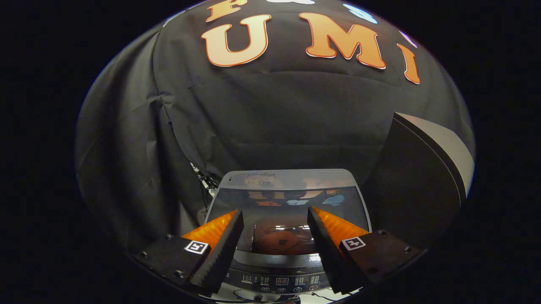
**Question:** I want to know how far the surface at 360,110 is from the camera.
**Answer:** 46.6 cm

**Question:** I want to know how far the surface at 174,199 is from the camera.
**Answer:** 56.7 cm

**Question:** I want to know how far the surface at 192,114 is from the camera.
**Answer:** 56.3 cm

**Question:** I want to know how far the surface at 281,144 is from the camera.
**Answer:** 62.6 cm

**Question:** I want to know how far the surface at 368,159 is from the camera.
**Answer:** 61.1 cm

**Question:** I want to know how far the surface at 288,101 is from the camera.
**Answer:** 49.3 cm

